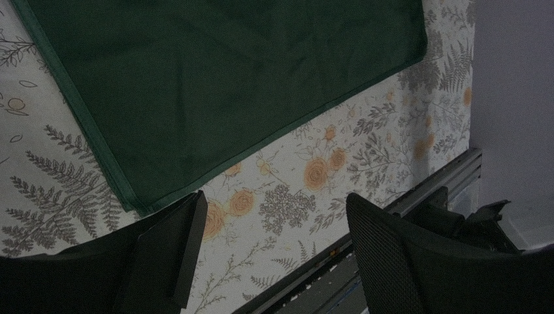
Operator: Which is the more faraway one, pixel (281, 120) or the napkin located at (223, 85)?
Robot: pixel (281, 120)
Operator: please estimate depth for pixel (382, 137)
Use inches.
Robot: 16.6
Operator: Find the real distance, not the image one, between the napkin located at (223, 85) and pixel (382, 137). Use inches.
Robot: 10.6
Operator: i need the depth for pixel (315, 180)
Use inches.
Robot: 13.6
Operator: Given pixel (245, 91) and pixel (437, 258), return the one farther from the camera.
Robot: pixel (245, 91)
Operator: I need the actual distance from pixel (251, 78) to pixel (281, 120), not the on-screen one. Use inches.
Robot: 2.1
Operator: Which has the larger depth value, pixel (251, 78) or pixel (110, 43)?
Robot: pixel (251, 78)
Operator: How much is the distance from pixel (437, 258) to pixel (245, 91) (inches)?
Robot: 9.1
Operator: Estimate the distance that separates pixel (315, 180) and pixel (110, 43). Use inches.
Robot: 9.7
